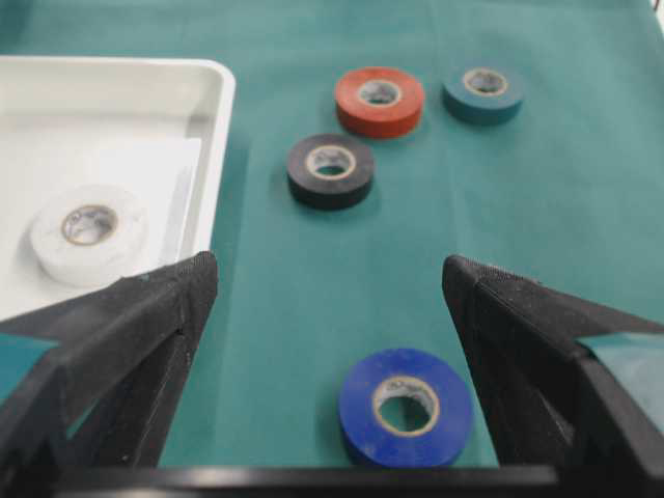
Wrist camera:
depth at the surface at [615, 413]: 3.5 in
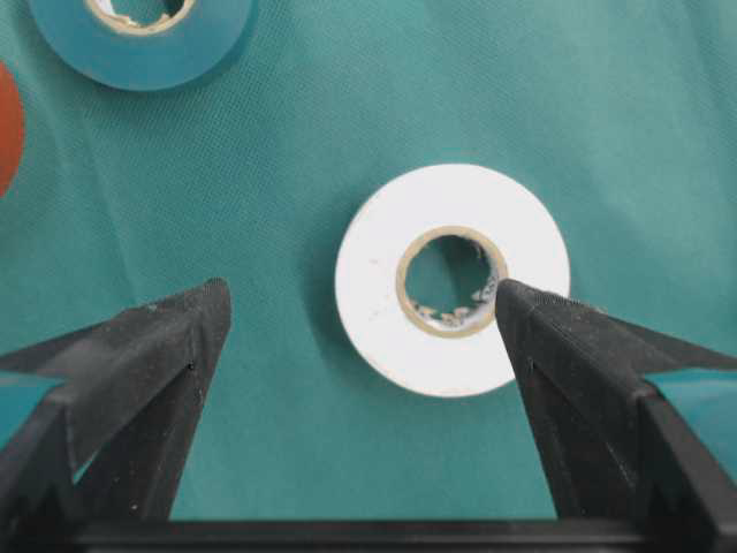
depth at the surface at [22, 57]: 9.8 in
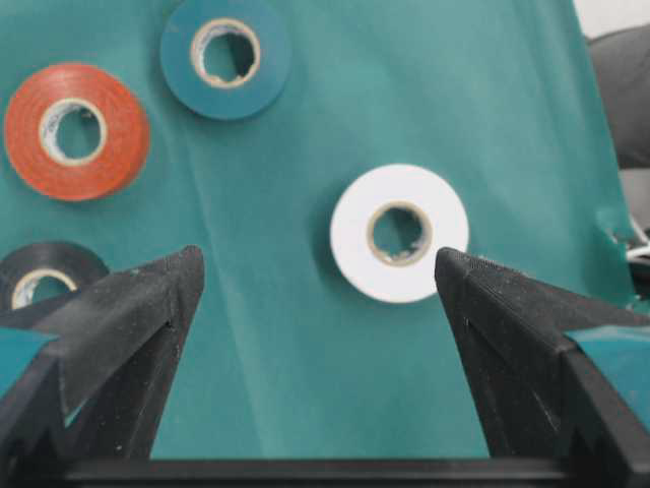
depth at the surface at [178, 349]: 5.7 in
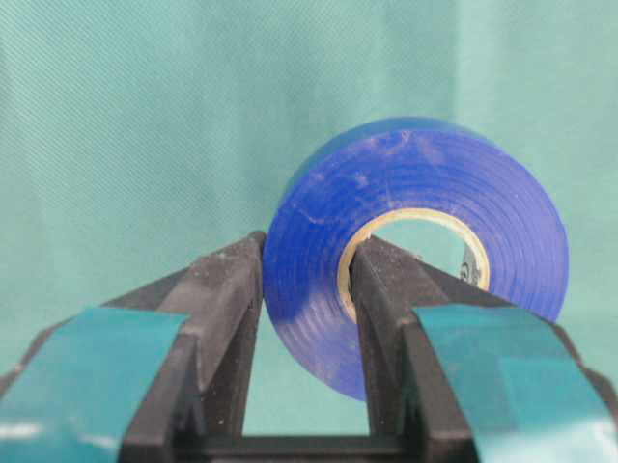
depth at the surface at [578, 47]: 8.4 in
